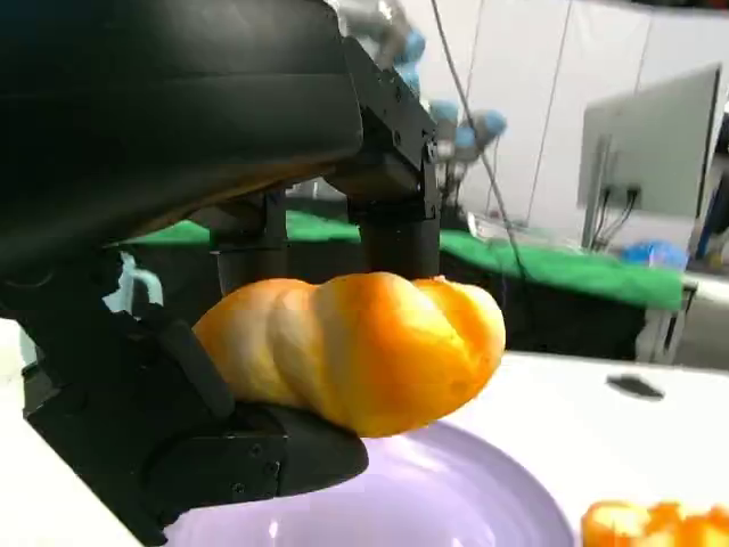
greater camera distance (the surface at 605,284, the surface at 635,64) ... the surface at 635,64
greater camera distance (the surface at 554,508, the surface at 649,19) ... the surface at 649,19
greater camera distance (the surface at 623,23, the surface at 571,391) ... the surface at 623,23
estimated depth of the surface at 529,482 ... 255mm
